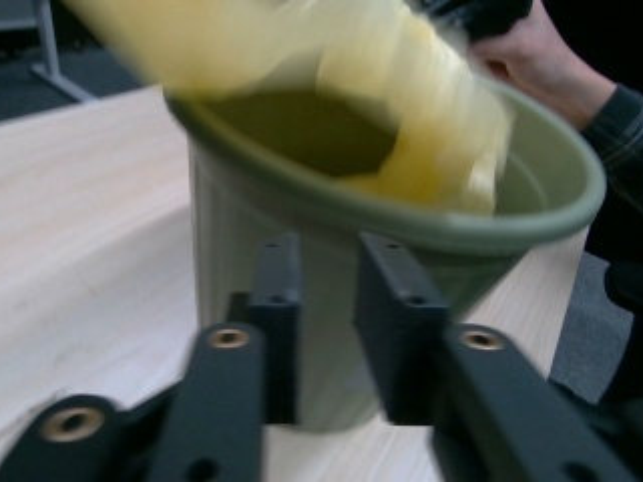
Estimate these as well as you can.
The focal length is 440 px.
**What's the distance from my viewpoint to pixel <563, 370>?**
Approx. 1.318 metres

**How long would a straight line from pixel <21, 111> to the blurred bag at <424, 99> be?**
Approx. 2.061 metres

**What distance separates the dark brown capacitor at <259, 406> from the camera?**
I can't find the dark brown capacitor in this picture.

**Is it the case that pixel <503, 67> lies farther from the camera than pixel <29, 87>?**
No

